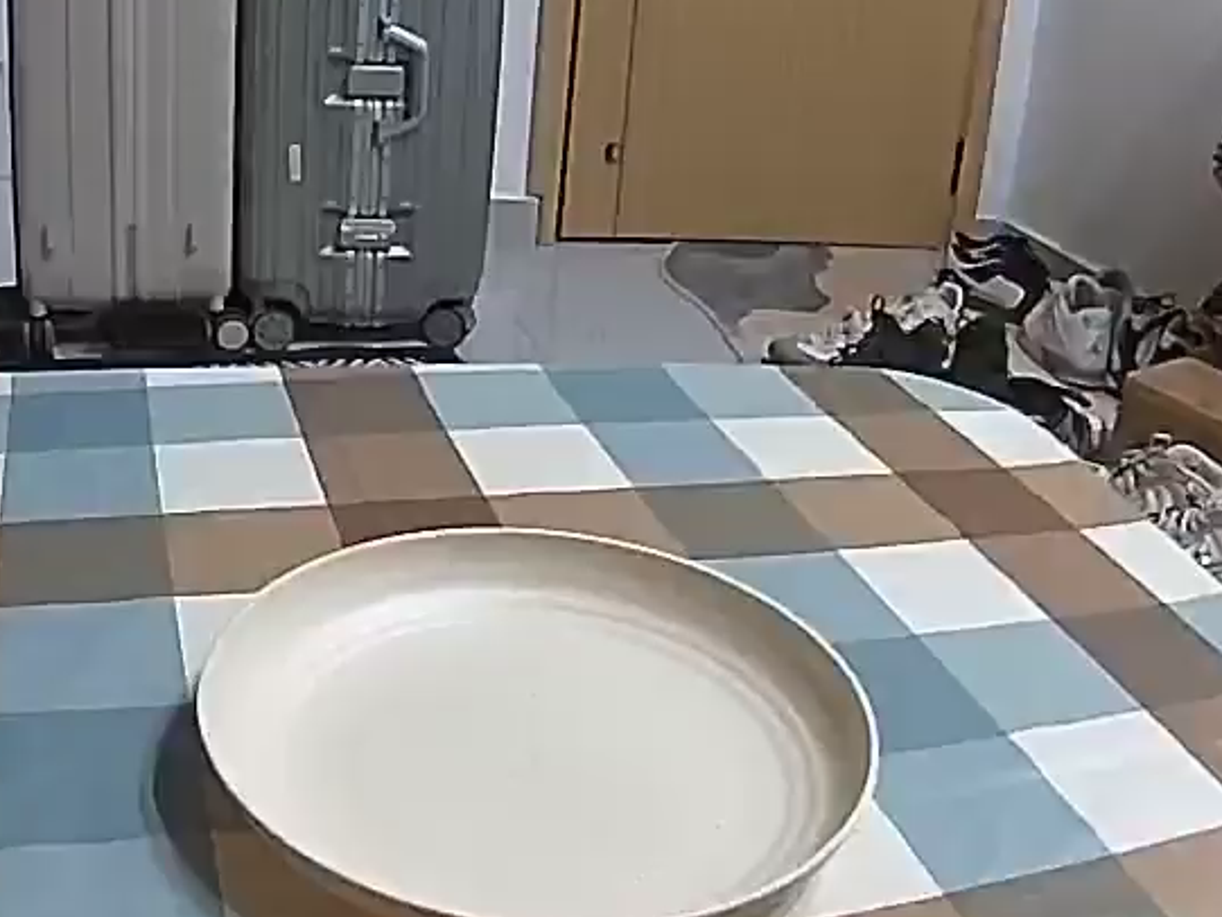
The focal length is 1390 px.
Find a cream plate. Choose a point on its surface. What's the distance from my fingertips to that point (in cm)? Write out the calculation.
Where the fingertips would meet: pixel (433, 897), depth ≈ 13.1 cm
Cream plate: pixel (516, 737), depth ≈ 47.8 cm
Ahead = object depth - fingertip depth = 47.8 - 13.1 = 34.7 cm
Right of the fingertips ≈ 2.8 cm
Down from the fingertips ≈ 3.5 cm
Straight-line distance = √(ahead² + right² + down²) = √(34.7² + 2.8² + 3.5²) = 35.0 cm
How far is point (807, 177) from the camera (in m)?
3.118
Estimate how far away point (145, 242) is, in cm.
208.5
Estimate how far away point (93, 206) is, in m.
2.034
